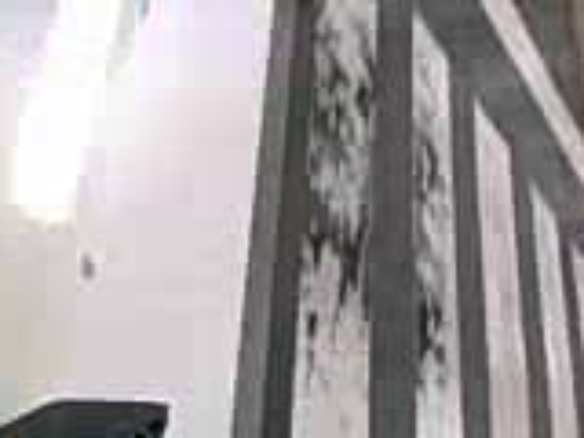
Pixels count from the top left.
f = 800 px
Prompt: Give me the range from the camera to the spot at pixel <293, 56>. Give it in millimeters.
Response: 2356 mm

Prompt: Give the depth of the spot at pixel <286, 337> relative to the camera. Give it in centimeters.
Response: 201.8 cm

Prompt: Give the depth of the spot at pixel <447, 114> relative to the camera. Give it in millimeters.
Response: 3451 mm

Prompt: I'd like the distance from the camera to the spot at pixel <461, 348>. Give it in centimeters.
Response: 300.1 cm

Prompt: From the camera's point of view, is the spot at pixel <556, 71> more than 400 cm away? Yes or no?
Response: yes

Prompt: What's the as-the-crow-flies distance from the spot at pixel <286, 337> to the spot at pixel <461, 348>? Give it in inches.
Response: 47.2 in

